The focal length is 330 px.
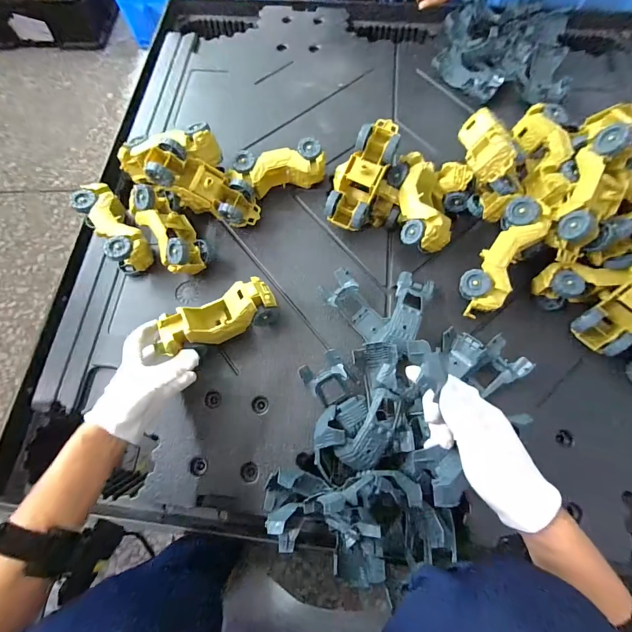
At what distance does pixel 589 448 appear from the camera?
17.31 inches

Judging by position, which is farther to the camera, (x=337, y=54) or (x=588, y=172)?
(x=337, y=54)

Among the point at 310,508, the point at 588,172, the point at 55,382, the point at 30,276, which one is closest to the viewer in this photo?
the point at 310,508

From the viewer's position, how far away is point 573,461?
0.435 metres

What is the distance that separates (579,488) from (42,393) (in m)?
0.756

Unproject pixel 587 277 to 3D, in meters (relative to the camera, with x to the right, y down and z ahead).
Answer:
(0.382, -0.055, 0.468)

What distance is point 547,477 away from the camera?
442 mm

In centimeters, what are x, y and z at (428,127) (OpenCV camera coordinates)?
(21.3, -35.7, 62.5)

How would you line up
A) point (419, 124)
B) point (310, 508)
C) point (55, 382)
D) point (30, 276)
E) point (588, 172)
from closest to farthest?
1. point (310, 508)
2. point (588, 172)
3. point (55, 382)
4. point (419, 124)
5. point (30, 276)

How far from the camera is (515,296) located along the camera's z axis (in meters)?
0.514

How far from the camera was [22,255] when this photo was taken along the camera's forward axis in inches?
28.40

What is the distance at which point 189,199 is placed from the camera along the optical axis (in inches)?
19.94

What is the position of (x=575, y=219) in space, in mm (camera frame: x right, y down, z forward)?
(336, -126, 431)

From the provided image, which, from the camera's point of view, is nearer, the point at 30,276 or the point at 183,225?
the point at 183,225

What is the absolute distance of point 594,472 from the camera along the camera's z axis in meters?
0.429

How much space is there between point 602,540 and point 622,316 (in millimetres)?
282

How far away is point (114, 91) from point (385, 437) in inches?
40.85

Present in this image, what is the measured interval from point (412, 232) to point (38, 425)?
653mm

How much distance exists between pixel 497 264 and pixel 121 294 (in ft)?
1.883

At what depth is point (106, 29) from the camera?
3.011ft

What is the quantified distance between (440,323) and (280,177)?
1.178ft

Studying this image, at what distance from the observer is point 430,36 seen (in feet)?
2.465

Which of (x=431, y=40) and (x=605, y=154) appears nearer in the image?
(x=605, y=154)
